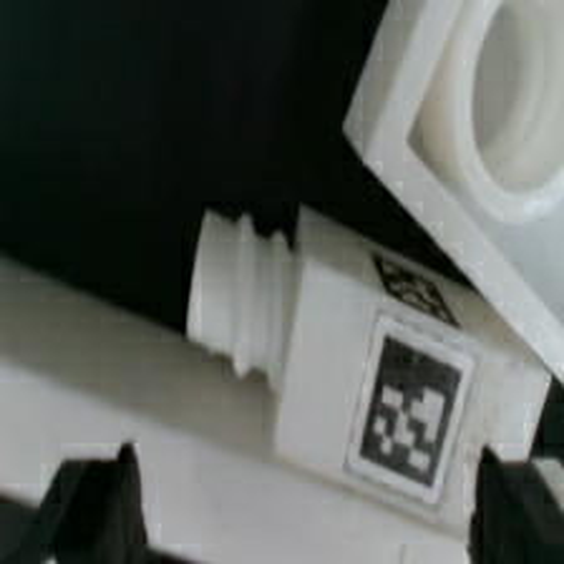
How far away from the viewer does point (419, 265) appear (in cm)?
12.3

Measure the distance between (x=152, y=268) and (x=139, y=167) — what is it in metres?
0.018

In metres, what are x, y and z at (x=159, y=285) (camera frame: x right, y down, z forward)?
(-0.039, 0.001, 0.124)

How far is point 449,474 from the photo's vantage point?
10.3 centimetres

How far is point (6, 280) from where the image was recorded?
0.115 meters

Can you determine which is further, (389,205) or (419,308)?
(389,205)

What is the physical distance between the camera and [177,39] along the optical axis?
11.1 cm

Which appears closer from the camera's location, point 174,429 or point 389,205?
point 174,429

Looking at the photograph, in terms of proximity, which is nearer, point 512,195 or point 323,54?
point 512,195

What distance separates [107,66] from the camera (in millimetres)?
112

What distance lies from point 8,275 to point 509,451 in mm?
141

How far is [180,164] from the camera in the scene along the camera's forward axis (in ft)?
0.384

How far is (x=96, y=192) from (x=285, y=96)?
58 millimetres

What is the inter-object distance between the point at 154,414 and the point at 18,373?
1.24 inches

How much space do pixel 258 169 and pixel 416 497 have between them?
0.067m

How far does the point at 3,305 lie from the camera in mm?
107

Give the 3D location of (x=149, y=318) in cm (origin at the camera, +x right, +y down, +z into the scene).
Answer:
(-4.3, 0.7, 12.5)

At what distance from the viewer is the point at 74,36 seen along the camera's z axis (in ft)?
0.363

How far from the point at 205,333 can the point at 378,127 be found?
0.168ft

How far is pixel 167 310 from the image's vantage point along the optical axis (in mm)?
125

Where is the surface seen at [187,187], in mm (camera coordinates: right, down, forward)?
(-29, -15, 118)
